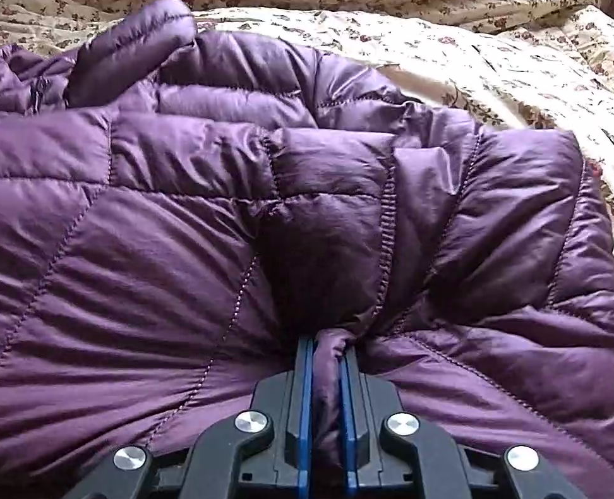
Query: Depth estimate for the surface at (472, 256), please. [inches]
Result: It's 4.6 in away.
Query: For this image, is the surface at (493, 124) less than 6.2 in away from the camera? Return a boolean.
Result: False
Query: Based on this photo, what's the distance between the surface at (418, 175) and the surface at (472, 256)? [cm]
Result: Somewhere around 3.3 cm.
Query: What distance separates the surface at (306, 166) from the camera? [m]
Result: I'd estimate 0.126 m.
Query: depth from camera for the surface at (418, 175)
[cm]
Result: 12.9 cm or so.
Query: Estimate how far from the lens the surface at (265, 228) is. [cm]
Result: I'd say 12.0 cm.
